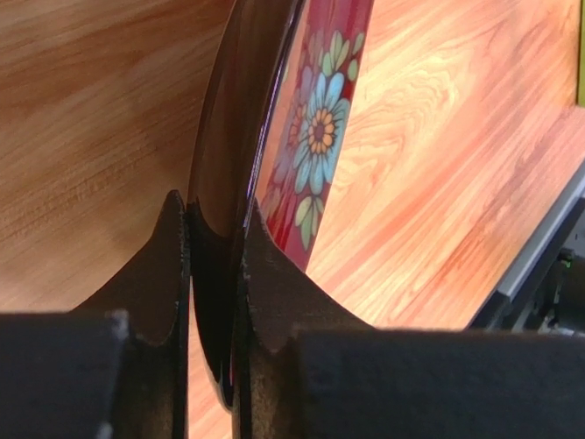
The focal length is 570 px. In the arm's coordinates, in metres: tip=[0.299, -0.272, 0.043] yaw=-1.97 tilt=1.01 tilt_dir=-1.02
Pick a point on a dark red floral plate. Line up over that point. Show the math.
Dark red floral plate: pixel (248, 159)
Spot straight below the gripper: (136, 187)
Gap right in the image ≈ -0.019 m (measured in the arm's xy plane; from this camera angle, the point appears right of the landing spot)
Gap up in the image ≈ 0.018 m
Image right, in the arm's axes = (cos(yaw), sin(yaw)) = (cos(-1.97), sin(-1.97)) = (-0.389, -0.921)
Image up, in the arm's axes = (-sin(yaw), cos(yaw)) = (0.921, -0.389)
Move = gap right × image right + gap up × image up = -0.019 × (-0.389, -0.921) + 0.018 × (0.921, -0.389) = (0.024, 0.010) m
Target = tip + move = (0.299, -0.272) + (0.024, 0.010) = (0.323, -0.262) m
Distance to move = √(0.024² + 0.010²) = 0.026 m
Lined up before the move (within 0.02 m)? 0.026 ≥ 0.02, so no
